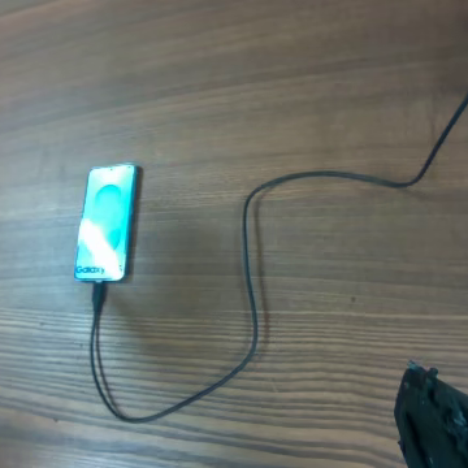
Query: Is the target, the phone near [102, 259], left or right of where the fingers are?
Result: left
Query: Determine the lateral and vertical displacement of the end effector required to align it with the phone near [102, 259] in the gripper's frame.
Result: left by 112 millimeters, down by 164 millimeters
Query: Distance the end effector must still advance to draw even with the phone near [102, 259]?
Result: 367 millimeters
